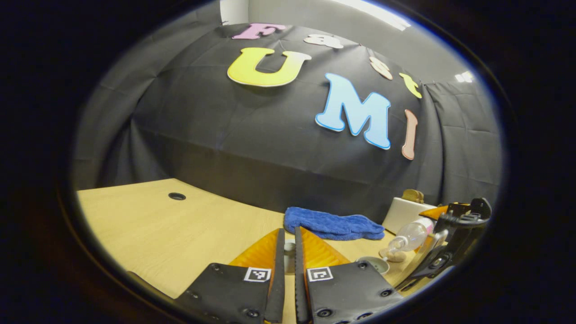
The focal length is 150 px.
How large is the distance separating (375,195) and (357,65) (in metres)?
0.82

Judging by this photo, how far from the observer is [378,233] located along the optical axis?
0.37m

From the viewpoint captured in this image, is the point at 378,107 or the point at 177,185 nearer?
the point at 177,185

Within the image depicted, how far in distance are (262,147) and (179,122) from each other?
394mm

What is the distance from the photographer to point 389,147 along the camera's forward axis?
0.55 metres

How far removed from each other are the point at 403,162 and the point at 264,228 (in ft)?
2.34

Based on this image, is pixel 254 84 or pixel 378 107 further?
pixel 378 107

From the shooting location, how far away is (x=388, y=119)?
1.809 feet

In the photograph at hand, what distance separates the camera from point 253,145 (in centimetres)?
49.3

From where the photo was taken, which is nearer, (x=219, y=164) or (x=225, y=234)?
(x=225, y=234)

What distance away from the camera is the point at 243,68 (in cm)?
46.0

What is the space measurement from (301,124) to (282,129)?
0.241ft

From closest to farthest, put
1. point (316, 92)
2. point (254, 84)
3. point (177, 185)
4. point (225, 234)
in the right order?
point (225, 234)
point (177, 185)
point (254, 84)
point (316, 92)

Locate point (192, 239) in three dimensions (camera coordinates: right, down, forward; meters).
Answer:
(-0.178, 0.157, 0.191)

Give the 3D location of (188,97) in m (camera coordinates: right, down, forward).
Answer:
(-0.436, -0.342, 0.452)

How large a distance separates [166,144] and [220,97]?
0.33 meters

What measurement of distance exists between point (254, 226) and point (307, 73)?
2.306ft

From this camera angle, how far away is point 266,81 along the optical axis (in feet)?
1.55

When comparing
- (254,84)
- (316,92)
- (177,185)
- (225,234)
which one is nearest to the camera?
(225,234)

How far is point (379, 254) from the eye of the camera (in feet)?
0.84

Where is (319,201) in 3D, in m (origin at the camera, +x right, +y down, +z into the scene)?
(0.120, 0.156, 0.523)

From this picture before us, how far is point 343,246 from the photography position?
312 mm

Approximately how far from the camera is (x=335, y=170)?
0.53 metres
